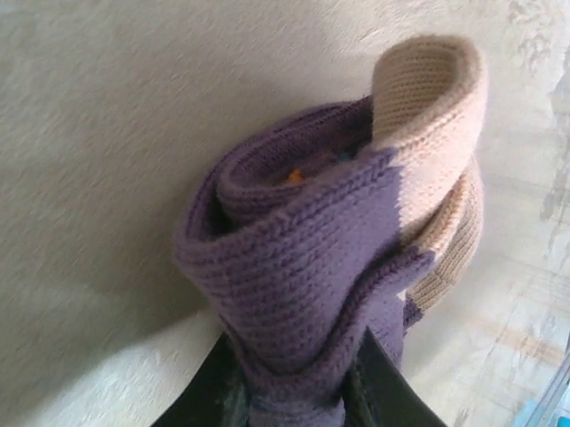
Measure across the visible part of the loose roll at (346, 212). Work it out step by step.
True size ~ 7.2 cm
Edges: (236, 354), (475, 47)
Size in the image = sqrt((475 - 236)**2 + (354 - 47)**2) = 389 px
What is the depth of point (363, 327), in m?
0.075
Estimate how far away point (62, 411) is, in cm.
8.4
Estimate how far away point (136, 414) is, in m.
0.097
